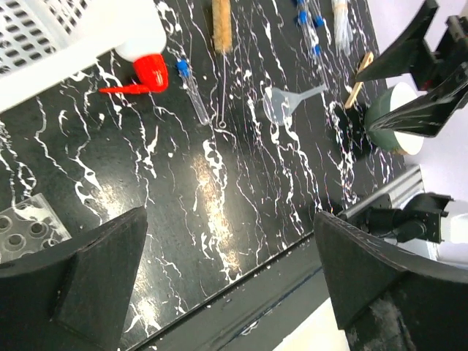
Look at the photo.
- Which way should the white perforated basket at pixel <53, 39> slide to reach the nearer side edge of the photo, left or right?
= left
- To slide the white perforated basket at pixel <53, 39> to the horizontal centre of the photo, which way should it move, left or right?
= right
